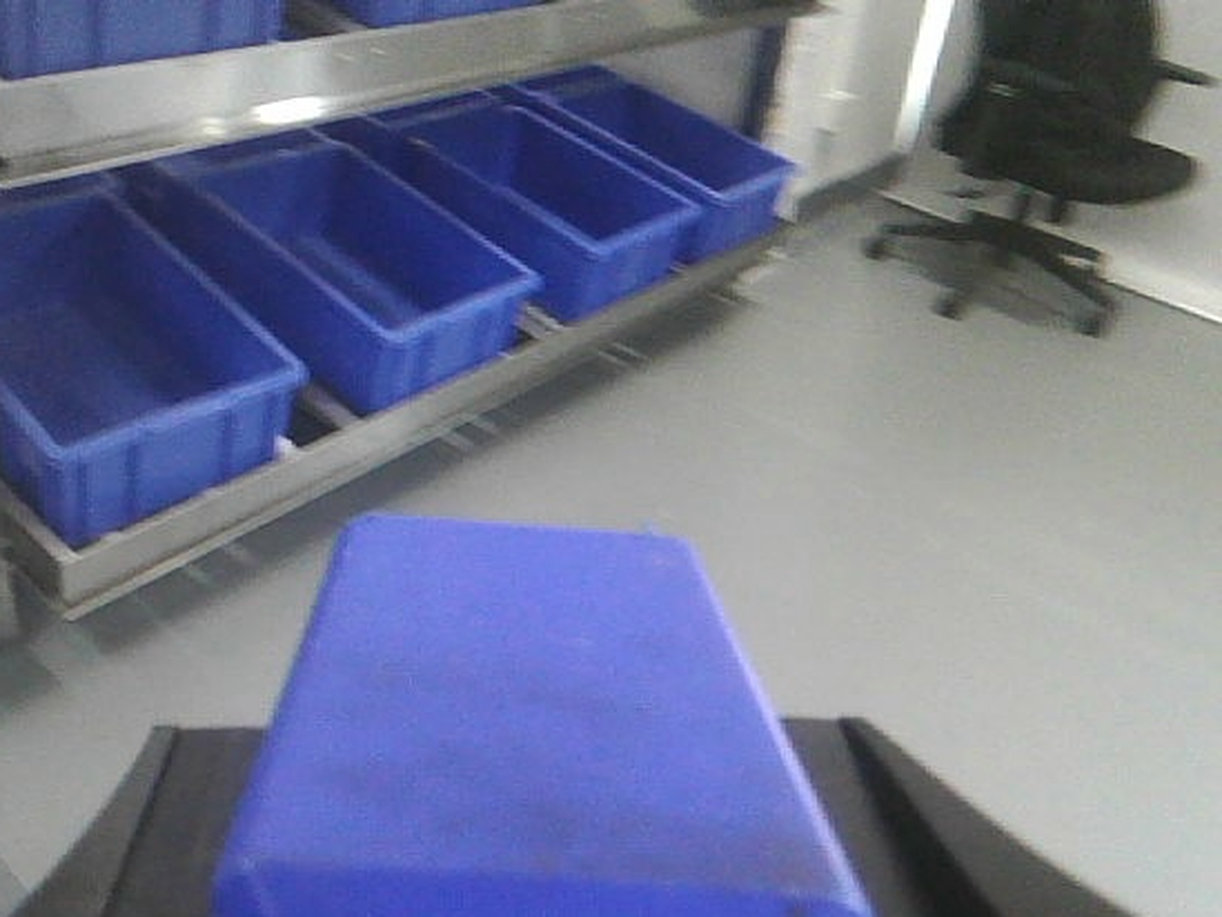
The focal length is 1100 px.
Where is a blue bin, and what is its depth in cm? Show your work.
Pixel: (533, 840)
Edges: (245, 792), (811, 792)
Size in pixels = 811 - 245 = 566 px
Real size: about 4.2 cm
Distance from the camera = focal length * real size / size in pixels = 1100 * 4.2 / 566 = 8.2 cm
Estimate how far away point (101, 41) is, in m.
1.08
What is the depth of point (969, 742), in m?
1.52
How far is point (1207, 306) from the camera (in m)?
2.85
